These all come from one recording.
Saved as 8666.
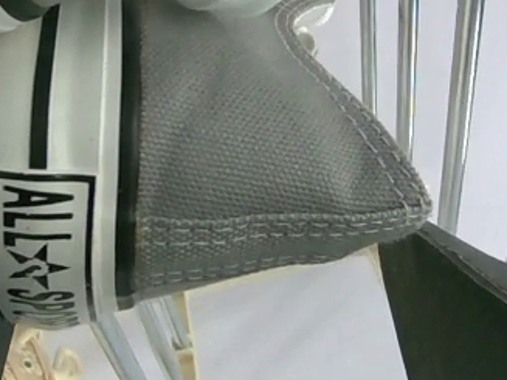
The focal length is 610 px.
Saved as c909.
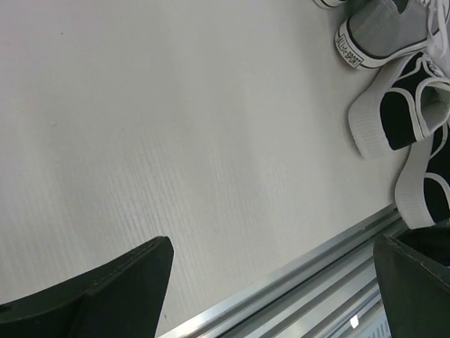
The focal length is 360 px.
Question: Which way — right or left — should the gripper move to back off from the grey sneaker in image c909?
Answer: Left.

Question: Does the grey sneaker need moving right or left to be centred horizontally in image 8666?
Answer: Right.

